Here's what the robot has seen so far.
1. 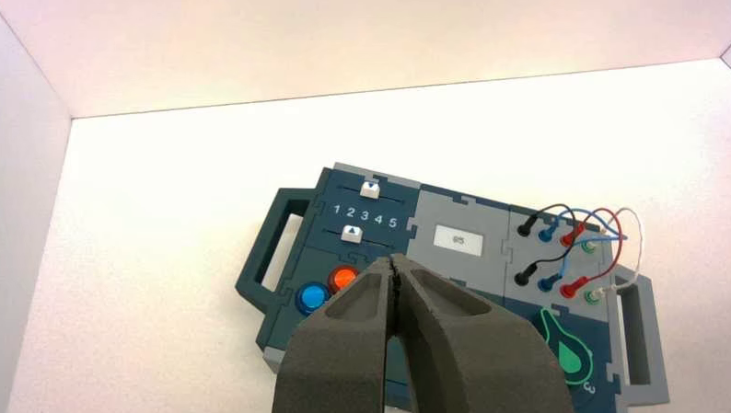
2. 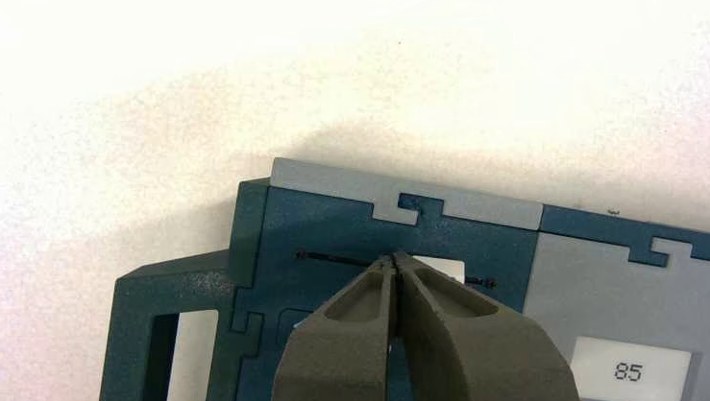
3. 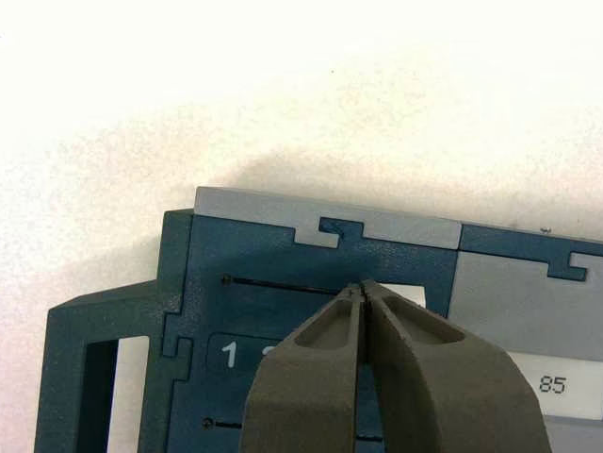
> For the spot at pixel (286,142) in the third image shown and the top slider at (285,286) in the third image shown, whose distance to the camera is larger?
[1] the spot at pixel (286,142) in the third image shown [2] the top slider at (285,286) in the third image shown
[1] the spot at pixel (286,142) in the third image shown
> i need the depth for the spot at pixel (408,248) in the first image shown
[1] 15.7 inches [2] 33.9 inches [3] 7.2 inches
[1] 15.7 inches
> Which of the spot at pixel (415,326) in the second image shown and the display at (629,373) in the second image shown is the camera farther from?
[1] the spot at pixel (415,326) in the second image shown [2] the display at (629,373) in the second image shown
[2] the display at (629,373) in the second image shown
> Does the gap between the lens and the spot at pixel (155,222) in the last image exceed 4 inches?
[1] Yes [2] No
[1] Yes
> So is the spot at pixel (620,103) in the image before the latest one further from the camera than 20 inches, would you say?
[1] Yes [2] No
[2] No
